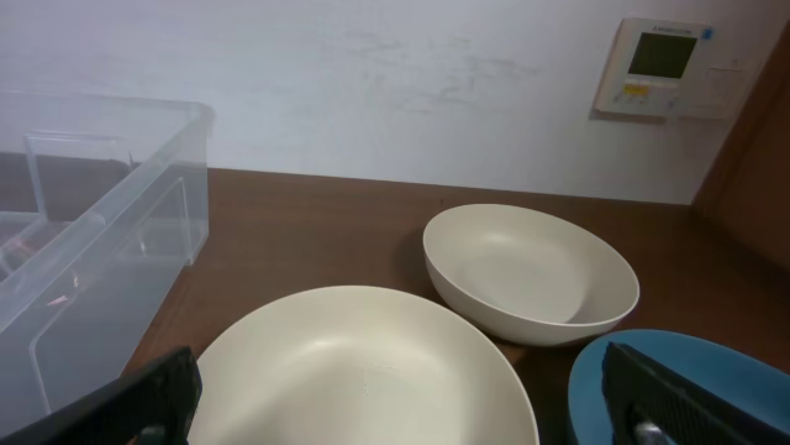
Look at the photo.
- Suppose the left side of the image were blacked out. Would the part of the white bowl at x=527, y=273 be hidden?
(A) no
(B) yes
- (A)
- If the camera pans steadily, which direction, left or right, makes the white bowl at x=527, y=273 drop out of view soonest?
(A) right
(B) left
- (B)
- If you stood in front of the camera facing into its lens, which hand would be on the side of the container at x=94, y=263: right or left?
(A) right
(B) left
- (A)
- If the container at x=94, y=263 were dragged vertically to the bottom of the photo, would the bottom-left quarter contain it?
(A) yes
(B) no
- (A)
